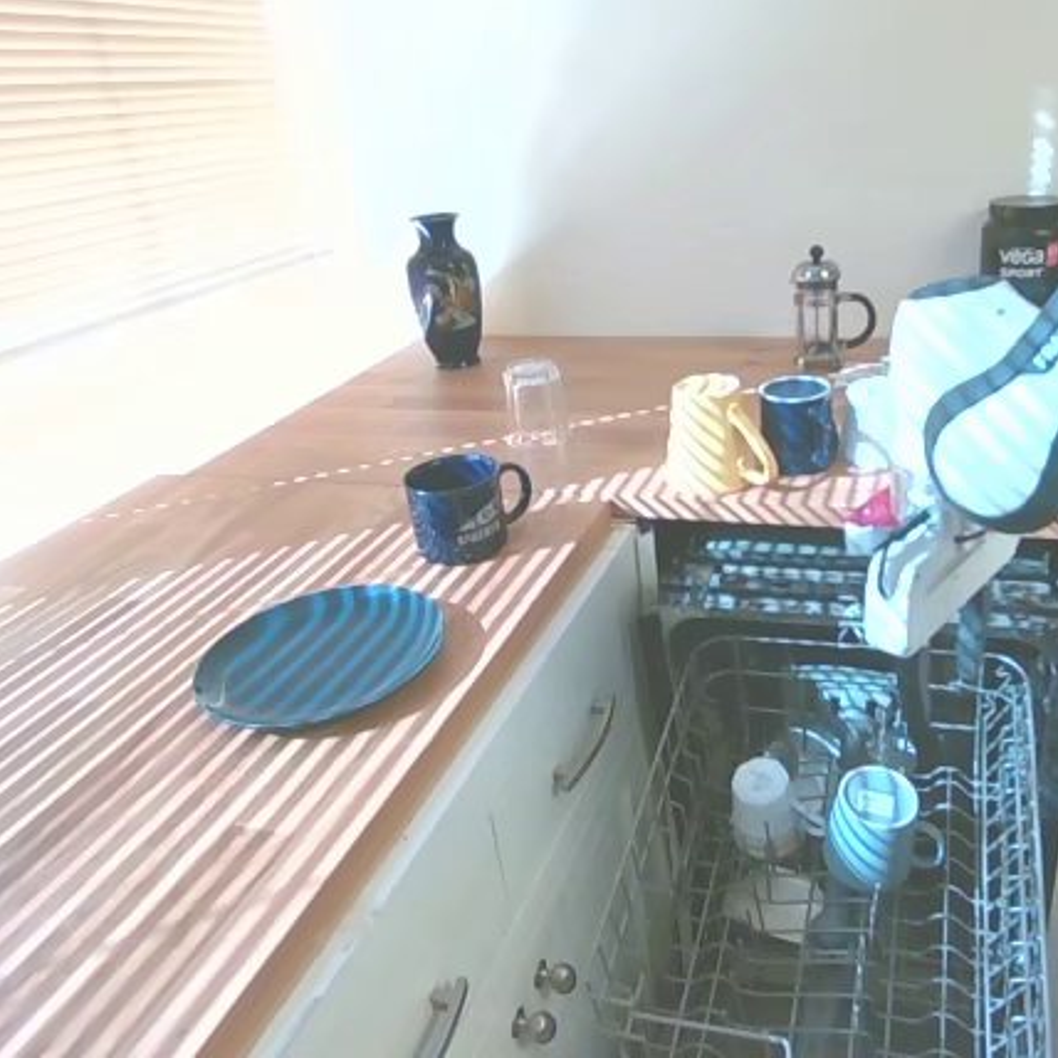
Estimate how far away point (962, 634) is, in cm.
84.0
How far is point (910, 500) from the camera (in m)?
0.728
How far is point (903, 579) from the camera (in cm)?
69.5
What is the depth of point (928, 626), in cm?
73.1
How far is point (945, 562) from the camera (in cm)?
73.9
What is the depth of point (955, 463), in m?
0.589
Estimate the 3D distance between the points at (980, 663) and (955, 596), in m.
0.117
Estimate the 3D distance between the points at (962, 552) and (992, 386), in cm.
22.3
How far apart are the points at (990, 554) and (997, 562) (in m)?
0.019
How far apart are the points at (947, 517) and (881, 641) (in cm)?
10.2
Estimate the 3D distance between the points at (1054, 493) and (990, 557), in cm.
23.8
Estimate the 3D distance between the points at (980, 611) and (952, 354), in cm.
25.6
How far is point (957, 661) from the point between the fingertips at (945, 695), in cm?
4.2
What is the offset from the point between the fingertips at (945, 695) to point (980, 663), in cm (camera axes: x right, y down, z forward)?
3.4, -2.4, 1.7
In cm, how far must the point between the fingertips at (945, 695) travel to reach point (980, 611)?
7.6
